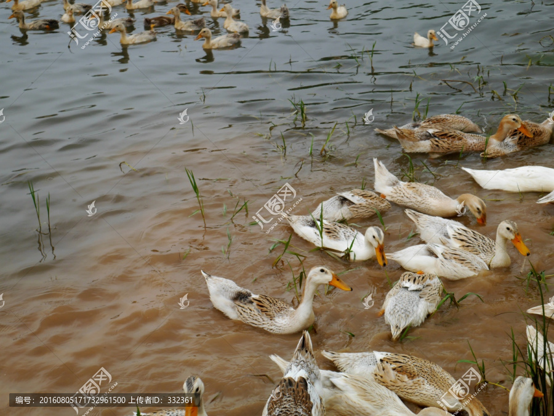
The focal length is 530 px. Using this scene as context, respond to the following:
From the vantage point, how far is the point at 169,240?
7215mm

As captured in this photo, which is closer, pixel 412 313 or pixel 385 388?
pixel 385 388

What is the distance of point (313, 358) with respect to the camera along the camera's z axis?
430 centimetres

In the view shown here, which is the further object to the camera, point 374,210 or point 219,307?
point 374,210

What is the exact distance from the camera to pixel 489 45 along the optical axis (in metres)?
13.0

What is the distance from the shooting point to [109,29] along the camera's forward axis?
1667 centimetres

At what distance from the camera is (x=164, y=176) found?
8.96 meters

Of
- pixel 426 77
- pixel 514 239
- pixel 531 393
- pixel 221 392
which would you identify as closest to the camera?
pixel 531 393

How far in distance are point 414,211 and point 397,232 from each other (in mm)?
386

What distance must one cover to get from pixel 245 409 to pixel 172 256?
278cm

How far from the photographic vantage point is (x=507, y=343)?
490 centimetres

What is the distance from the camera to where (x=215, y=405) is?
4.63 meters

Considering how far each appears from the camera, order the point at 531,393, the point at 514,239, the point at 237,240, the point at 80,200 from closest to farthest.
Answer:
the point at 531,393
the point at 514,239
the point at 237,240
the point at 80,200

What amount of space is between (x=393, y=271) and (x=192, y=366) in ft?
8.59

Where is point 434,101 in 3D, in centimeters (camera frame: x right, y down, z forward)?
(320, -215, 1070)

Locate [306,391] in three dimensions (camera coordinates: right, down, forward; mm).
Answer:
(220, 1381, 3965)

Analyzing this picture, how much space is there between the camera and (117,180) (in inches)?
355

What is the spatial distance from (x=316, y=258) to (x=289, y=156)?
9.93ft

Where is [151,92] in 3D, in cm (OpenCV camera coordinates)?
(-298, -276, 1254)

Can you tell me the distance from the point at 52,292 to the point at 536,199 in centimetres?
650

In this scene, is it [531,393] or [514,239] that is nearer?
[531,393]

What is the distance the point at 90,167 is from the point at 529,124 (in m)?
7.54

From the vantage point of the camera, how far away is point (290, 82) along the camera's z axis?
12.4 metres
